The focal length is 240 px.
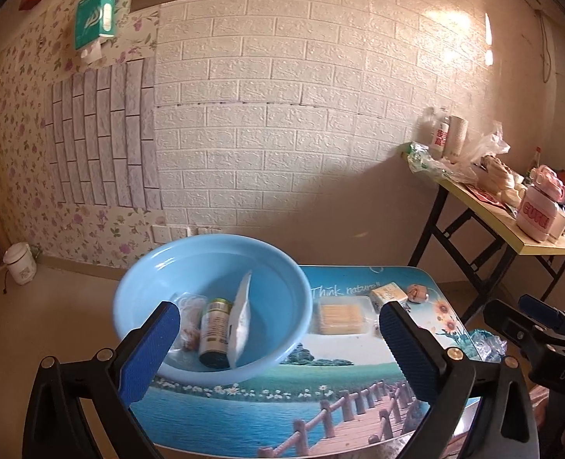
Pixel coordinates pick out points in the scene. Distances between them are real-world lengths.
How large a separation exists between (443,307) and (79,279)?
5.420ft

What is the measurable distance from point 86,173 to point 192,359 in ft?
3.17

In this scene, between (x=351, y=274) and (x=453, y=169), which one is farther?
(x=453, y=169)

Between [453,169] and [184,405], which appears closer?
[184,405]

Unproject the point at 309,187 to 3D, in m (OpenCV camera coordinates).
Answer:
(0.097, -0.152, 0.840)

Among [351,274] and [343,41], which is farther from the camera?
[343,41]

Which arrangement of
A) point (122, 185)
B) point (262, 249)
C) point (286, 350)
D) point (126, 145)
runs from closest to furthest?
point (286, 350), point (262, 249), point (126, 145), point (122, 185)

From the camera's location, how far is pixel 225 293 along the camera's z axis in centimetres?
39.2

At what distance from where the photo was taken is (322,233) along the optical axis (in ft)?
3.10

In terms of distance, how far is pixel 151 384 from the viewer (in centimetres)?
23.1

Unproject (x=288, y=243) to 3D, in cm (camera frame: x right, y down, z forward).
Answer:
(2.5, 5.6, 96.6)

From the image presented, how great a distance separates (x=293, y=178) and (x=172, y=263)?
22.36 inches

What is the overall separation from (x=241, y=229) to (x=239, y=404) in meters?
0.73

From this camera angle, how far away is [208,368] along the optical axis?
0.866 feet

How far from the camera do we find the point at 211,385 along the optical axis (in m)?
0.18

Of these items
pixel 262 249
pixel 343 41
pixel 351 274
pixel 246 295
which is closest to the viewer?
pixel 246 295

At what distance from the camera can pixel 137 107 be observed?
2.108 ft

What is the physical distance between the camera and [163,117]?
2.218 ft

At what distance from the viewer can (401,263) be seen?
1048 mm

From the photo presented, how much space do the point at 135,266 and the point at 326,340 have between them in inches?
11.98

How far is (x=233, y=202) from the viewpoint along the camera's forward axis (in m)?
0.86

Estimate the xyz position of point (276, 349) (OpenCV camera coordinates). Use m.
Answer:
(-0.006, 0.118, 0.214)

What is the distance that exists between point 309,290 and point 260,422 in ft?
0.60
